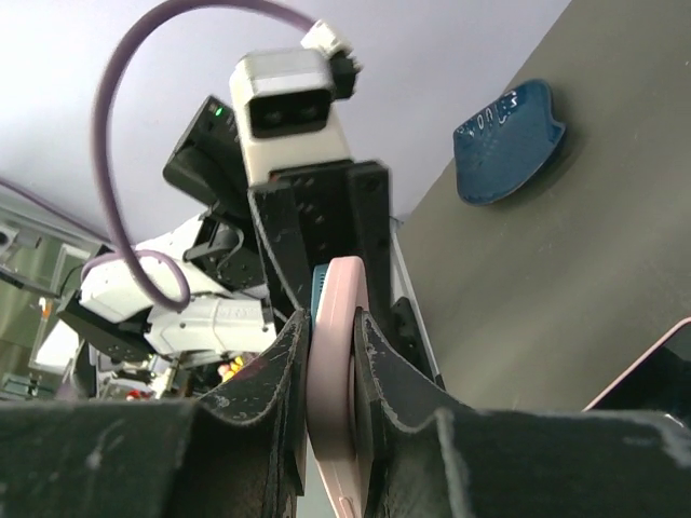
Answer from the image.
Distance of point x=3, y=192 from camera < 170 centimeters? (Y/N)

Y

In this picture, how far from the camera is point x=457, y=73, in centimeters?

It's 62.1 centimeters away.

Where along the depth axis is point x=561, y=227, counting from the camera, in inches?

About 16.2 inches.

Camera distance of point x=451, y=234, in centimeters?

57.9 centimeters from the camera.

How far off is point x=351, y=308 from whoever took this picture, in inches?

That's 5.3 inches.

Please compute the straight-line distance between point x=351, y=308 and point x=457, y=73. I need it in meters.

It's about 0.590 meters.

